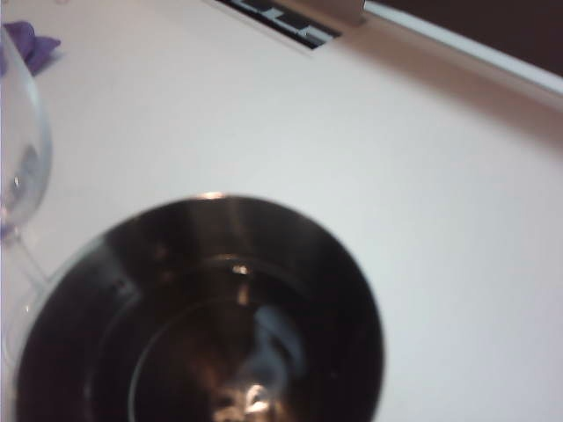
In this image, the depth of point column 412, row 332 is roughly 0.258 m.
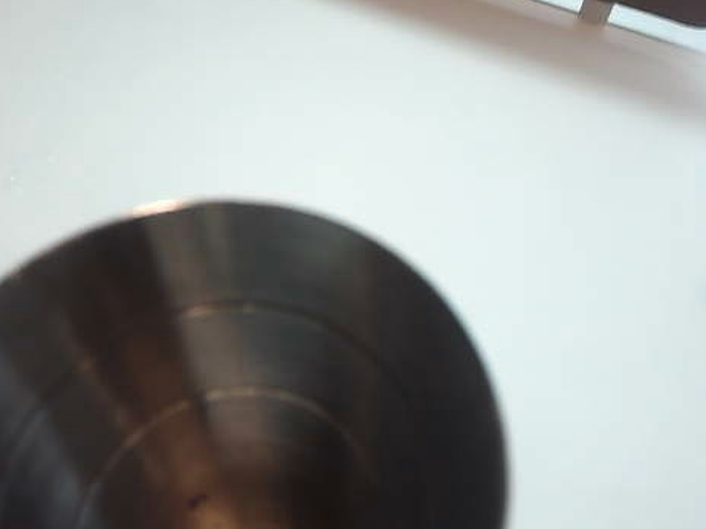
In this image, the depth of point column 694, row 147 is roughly 0.445 m.
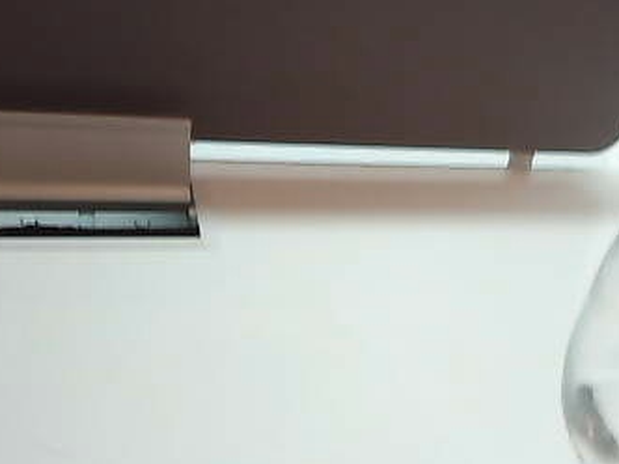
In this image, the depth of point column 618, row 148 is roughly 0.892 m.
